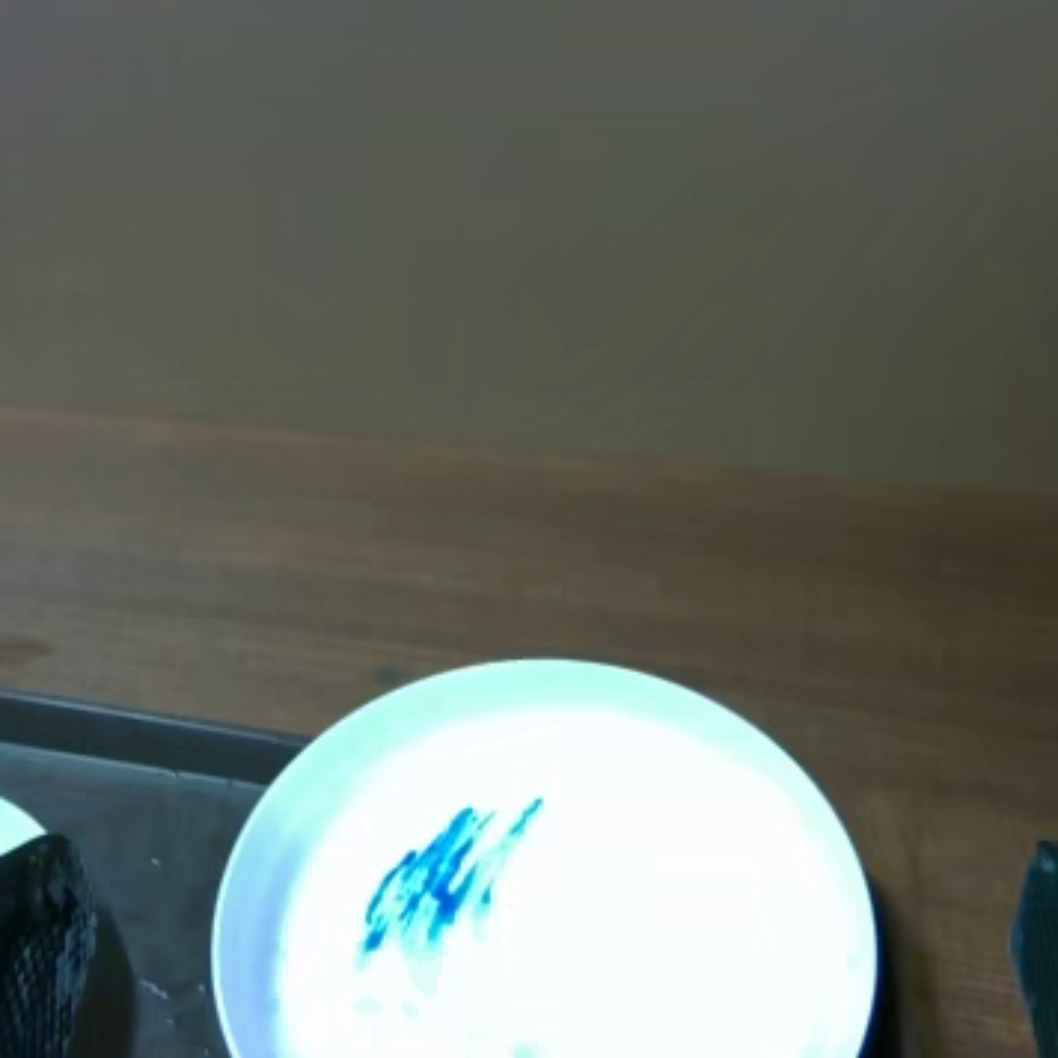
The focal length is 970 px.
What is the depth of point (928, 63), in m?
0.49
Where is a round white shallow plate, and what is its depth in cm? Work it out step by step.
Location: (545, 887)
Endpoints: (230, 864), (857, 864)
Size in the image = 857 - 230 = 627 px
Actual size ≈ 18.6 cm
Distance from the camera = focal length · actual size / size in the image = 970 · 18.6 / 627 = 28.8 cm
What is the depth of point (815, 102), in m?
0.51
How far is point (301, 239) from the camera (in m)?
0.59
